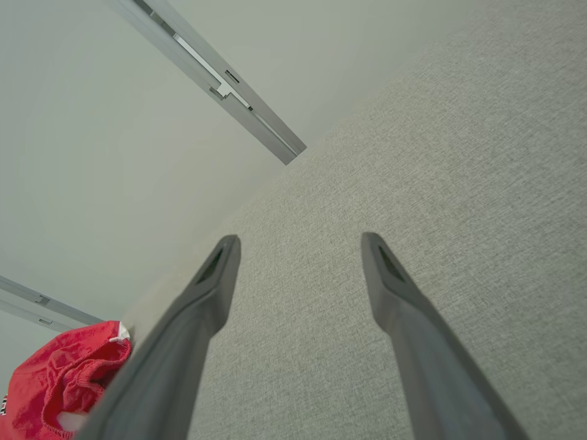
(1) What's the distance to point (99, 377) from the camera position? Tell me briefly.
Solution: Estimated at 16.2 inches.
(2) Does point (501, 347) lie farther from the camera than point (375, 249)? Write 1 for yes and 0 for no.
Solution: 1
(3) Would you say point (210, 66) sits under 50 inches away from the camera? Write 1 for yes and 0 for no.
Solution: 1
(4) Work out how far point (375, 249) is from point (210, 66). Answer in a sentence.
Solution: It's about 26.2 inches.
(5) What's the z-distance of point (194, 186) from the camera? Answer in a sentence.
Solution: Point (194, 186) sits about 31.9 inches away.
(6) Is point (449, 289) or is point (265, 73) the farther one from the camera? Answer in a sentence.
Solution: Point (265, 73) is the farther one.
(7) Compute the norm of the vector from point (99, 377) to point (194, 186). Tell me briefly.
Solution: About 19.9 inches, straight-line.
